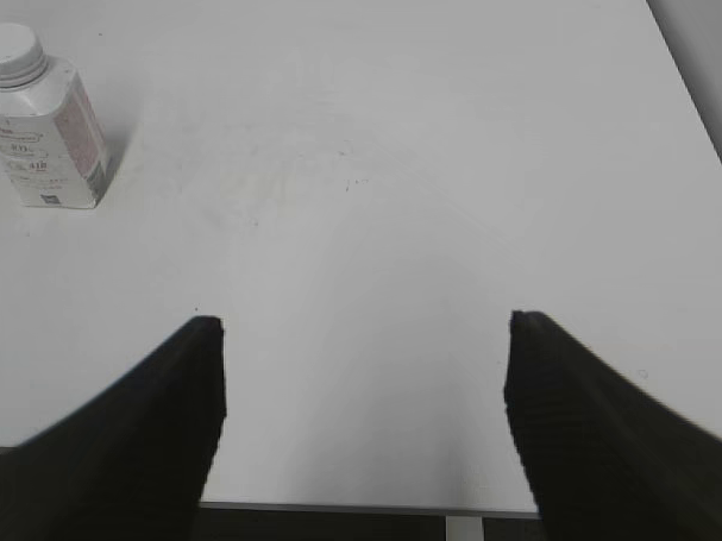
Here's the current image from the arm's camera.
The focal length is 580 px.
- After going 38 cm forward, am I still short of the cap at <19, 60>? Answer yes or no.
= No.
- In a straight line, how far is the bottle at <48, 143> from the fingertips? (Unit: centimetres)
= 33.7
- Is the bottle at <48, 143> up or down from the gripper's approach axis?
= down
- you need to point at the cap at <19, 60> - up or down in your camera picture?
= up
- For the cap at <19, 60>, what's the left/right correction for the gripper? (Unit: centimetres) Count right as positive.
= -19.8
